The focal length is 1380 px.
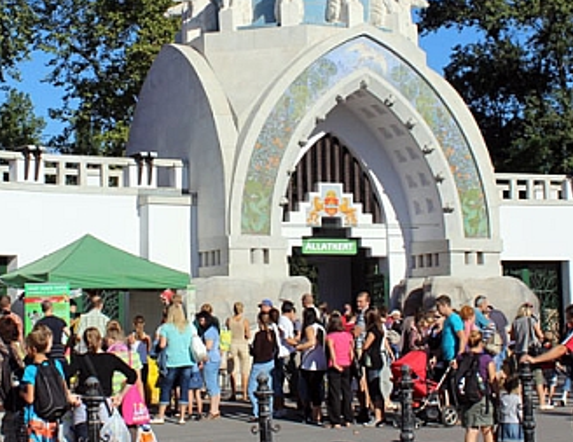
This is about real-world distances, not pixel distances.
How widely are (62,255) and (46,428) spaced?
33.3 ft

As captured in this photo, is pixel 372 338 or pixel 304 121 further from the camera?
pixel 304 121

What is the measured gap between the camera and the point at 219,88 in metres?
29.5

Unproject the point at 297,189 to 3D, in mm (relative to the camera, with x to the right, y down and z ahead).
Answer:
(254, -707, 30964)

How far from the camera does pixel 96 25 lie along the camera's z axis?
1695 inches

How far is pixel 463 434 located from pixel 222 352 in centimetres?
682

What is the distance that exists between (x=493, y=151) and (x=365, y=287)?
597 inches

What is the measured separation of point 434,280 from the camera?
29.8 metres

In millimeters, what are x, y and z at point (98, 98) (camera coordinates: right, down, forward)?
(-5997, -3900, 43696)

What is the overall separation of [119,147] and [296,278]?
15929mm

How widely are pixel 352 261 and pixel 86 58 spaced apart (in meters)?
14.1

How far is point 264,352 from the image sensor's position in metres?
19.0

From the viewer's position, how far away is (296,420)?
19.9 m

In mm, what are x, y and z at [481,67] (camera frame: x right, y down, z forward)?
(6573, -5188, 46487)

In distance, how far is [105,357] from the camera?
1289 cm

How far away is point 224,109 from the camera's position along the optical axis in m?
29.0

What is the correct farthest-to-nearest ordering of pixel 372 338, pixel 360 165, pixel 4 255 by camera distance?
pixel 360 165, pixel 4 255, pixel 372 338

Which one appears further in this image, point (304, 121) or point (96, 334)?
point (304, 121)

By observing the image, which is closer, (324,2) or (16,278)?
(16,278)

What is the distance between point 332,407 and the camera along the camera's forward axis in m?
18.9

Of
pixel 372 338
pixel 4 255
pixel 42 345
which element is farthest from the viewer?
pixel 4 255

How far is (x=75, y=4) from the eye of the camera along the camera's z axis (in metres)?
43.6

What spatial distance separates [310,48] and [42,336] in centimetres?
1764
